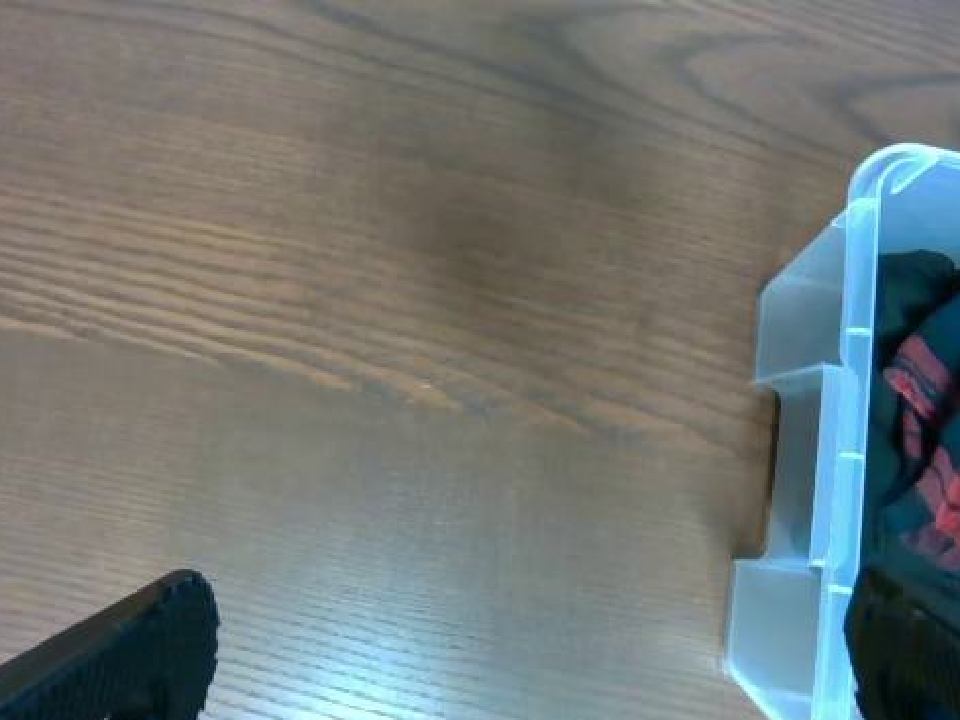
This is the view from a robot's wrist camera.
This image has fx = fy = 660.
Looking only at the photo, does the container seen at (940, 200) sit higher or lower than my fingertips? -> Higher
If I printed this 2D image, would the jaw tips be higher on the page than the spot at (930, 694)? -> Yes
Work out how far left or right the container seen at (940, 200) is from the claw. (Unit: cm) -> Right by 19.6 cm
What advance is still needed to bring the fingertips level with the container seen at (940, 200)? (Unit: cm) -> Approximately 23.6 cm
